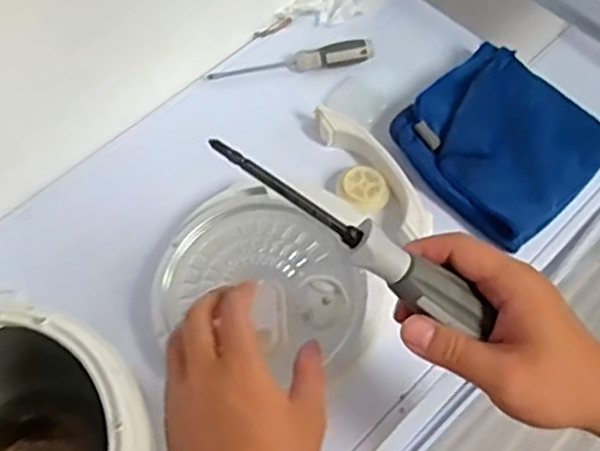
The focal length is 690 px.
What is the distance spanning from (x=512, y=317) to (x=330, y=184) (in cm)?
33.4

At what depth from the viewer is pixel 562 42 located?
1082 millimetres

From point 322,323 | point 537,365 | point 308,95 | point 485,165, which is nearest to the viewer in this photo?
point 537,365

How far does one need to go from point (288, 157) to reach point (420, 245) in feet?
1.123

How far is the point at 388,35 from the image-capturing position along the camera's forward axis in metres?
0.783

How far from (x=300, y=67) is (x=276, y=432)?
46.0 cm

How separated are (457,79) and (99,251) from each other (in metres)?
0.421

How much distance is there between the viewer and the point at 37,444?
510mm

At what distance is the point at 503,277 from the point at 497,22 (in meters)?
0.905

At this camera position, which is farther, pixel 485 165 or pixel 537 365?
pixel 485 165

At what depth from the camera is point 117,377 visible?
1.401ft

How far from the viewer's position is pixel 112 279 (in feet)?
2.468

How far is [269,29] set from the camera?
810 millimetres

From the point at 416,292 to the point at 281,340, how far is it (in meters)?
0.222

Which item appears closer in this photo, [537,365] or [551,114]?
[537,365]

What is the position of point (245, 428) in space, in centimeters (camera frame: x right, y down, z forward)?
(-3.1, 11.3, 40.2)

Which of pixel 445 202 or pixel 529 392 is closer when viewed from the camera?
pixel 529 392

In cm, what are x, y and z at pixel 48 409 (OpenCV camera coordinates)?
(-18.6, 13.5, 52.3)

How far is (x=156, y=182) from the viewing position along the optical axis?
2.464ft

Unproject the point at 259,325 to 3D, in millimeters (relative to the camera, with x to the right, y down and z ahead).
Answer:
(-35, 83, 594)

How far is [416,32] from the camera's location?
2.612 ft

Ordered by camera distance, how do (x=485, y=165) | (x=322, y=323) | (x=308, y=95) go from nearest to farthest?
(x=322, y=323), (x=485, y=165), (x=308, y=95)

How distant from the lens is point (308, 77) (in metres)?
0.763
